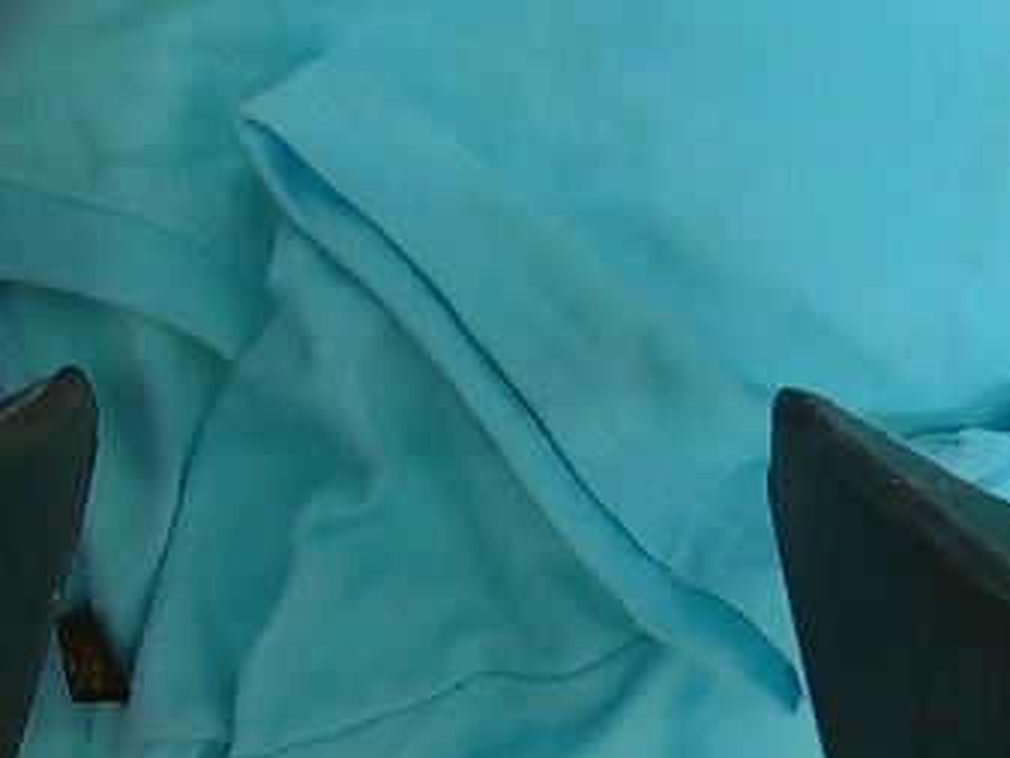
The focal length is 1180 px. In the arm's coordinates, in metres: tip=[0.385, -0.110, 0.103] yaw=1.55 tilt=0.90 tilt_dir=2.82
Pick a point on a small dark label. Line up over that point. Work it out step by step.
Small dark label: at (97, 675)
Spot straight below the gripper: (303, 348)
Gap right in the picture ≈ -0.038 m
Gap up in the picture ≈ -0.059 m
Picture right, in the arm's axes = (cos(yaw), sin(yaw)) = (cos(1.55), sin(1.55)) = (0.021, 1.000)
Picture up, in the arm's axes = (-sin(yaw), cos(yaw)) = (-1.000, 0.021)
Move = gap right × picture right + gap up × picture up = -0.038 × (0.021, 1.000) + (-0.059) × (-1.000, 0.021) = (0.058, -0.039) m
New position = tip + move = (0.385, -0.110) + (0.058, -0.039) = (0.443, -0.149) m
Distance to move = √(0.058² + (-0.039)²) = 0.070 m
Already lined up (within 0.02 m)? 0.070 ≥ 0.02, so no
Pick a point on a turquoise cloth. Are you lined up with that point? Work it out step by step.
Turquoise cloth: at (561, 10)
Spot straight below the gripper: (303, 348)
Gap right in the picture ≈ 0.055 m
Gap up in the picture ≈ 0.068 m
Picture right, in the arm's axes = (cos(yaw), sin(yaw)) = (cos(1.55), sin(1.55)) = (0.021, 1.000)
Picture up, in the arm's axes = (-sin(yaw), cos(yaw)) = (-1.000, 0.021)
Move = gap right × picture right + gap up × picture up = 0.055 × (0.021, 1.000) + 0.068 × (-1.000, 0.021) = (-0.067, 0.056) m
New position = tip + move = (0.385, -0.110) + (-0.067, 0.056) = (0.318, -0.054) m
Distance to move = √((-0.067)² + 0.056²) = 0.087 m
Lined up (within 0.02 m)? 0.087 ≥ 0.02, so no
